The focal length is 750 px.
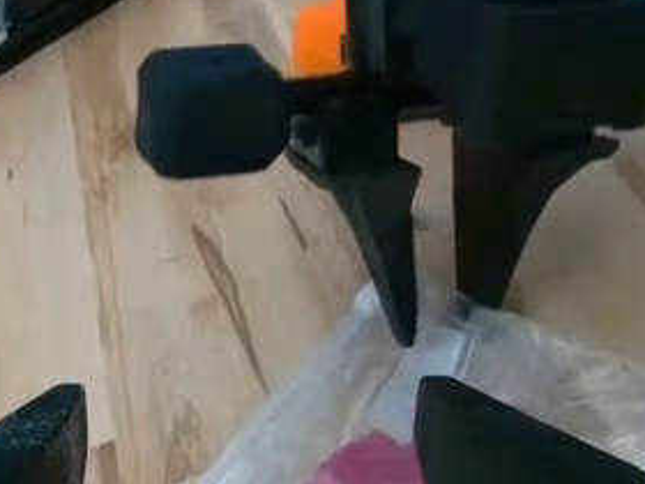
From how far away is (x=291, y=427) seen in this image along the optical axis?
0.282 m

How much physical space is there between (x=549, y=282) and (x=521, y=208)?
0.045 m

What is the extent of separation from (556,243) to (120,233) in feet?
0.677

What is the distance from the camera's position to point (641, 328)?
0.262 m

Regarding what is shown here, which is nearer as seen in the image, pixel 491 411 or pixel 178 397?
pixel 491 411

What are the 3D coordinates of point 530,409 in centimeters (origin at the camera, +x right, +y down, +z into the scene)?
(6.7, 5.6, 25.8)

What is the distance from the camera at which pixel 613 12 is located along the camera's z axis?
0.167m

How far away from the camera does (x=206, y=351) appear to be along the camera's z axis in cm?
31.6

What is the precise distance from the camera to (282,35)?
1.379 feet

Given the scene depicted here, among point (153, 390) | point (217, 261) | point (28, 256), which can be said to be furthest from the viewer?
point (28, 256)

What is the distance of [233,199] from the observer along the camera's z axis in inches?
14.23

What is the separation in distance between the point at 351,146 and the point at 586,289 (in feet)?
0.345

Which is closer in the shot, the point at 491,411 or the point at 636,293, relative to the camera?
the point at 491,411

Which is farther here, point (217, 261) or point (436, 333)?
point (217, 261)

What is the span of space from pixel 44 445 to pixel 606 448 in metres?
0.209

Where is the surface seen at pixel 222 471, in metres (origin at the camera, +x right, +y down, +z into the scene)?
(-0.039, 0.088, 0.281)

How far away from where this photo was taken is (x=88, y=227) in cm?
38.9

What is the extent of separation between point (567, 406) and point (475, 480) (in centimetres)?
17.6

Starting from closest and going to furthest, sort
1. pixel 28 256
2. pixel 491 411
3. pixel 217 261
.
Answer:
1. pixel 491 411
2. pixel 217 261
3. pixel 28 256

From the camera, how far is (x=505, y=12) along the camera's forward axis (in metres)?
0.167

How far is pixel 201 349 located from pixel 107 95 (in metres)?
0.209

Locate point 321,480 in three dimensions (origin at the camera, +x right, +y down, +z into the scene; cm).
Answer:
(-0.1, 8.4, 26.2)

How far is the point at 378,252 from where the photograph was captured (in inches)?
9.71
